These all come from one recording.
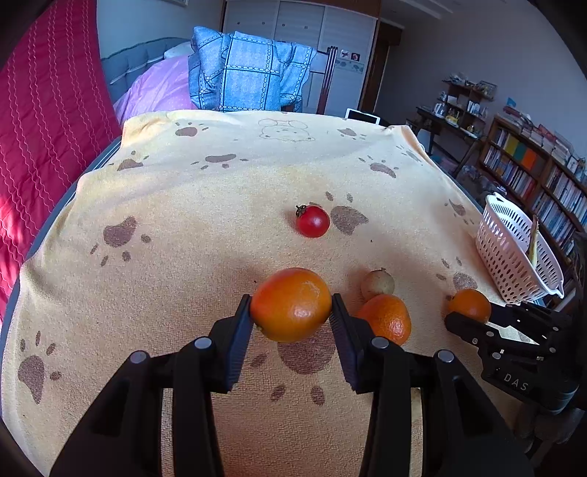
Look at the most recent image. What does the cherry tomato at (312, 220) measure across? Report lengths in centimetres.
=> 3.0cm
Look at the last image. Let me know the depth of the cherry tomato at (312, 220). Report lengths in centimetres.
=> 19.3cm
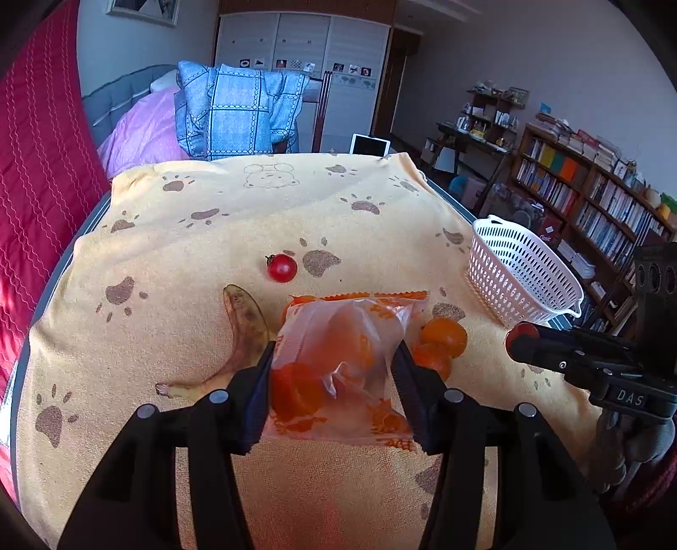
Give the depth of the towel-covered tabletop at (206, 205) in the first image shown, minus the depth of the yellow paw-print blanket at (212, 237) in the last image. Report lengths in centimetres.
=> -7.5cm
